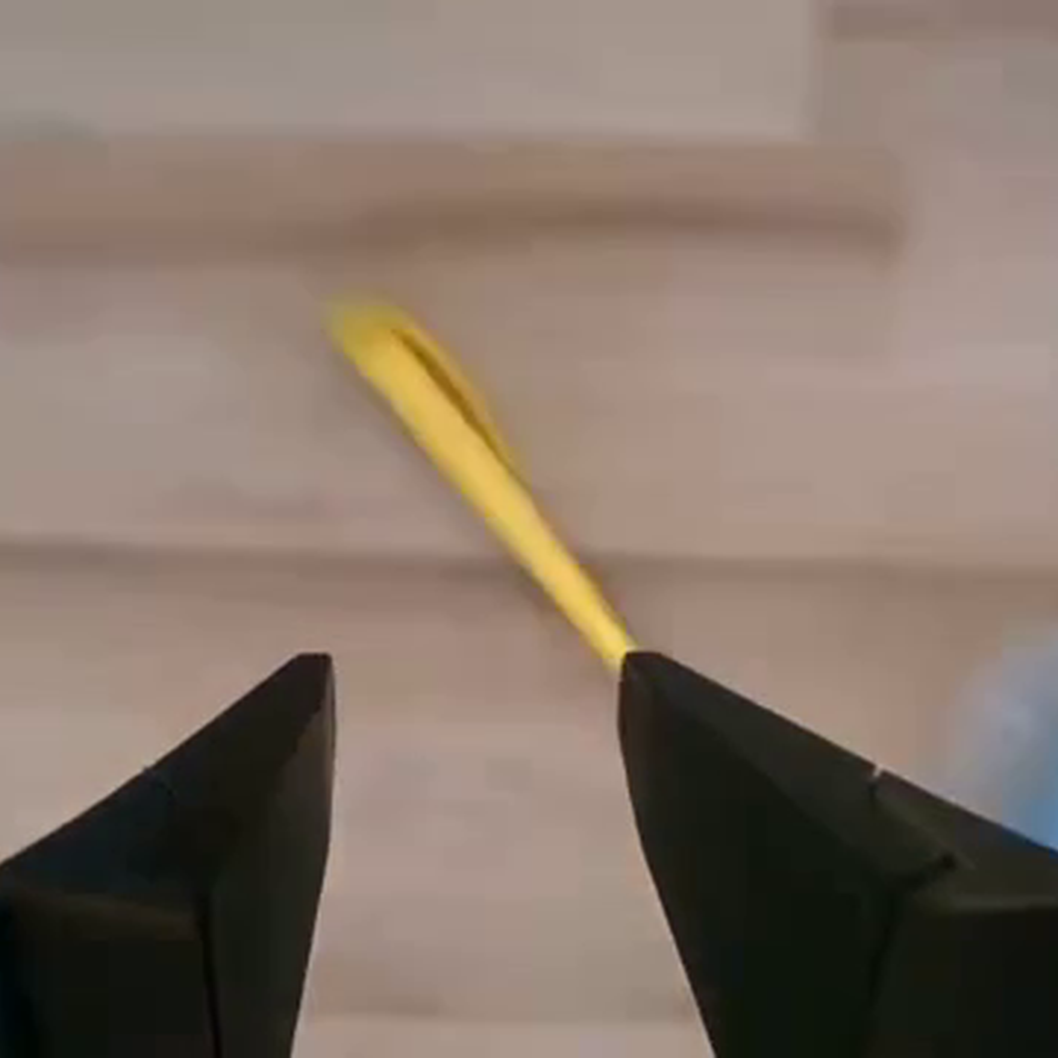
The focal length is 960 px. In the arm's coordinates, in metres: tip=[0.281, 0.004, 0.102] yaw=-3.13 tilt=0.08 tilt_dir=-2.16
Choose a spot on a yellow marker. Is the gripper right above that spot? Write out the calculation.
Yellow marker: at (401, 357)
Where the gripper would land: (422, 480)
Offset right in the picture ≈ -0.005 m
Offset up in the picture ≈ 0.029 m
Picture right, in the arm's axes = (cos(yaw), sin(yaw)) = (cos(-3.13), sin(-3.13)) = (-1.000, -0.012)
Picture up, in the arm's axes = (-sin(yaw), cos(yaw)) = (0.012, -1.000)
Move = offset right × picture right + offset up × picture up = -0.005 × (-1.000, -0.012) + 0.029 × (0.012, -1.000) = (0.005, -0.029) m
New position = tip + move = (0.281, 0.004) + (0.005, -0.029) = (0.286, -0.025) m
Length of the move = √(0.005² + (-0.029)²) = 0.029 m
Lined up (within 0.02 m)? 0.029 ≥ 0.02, so no
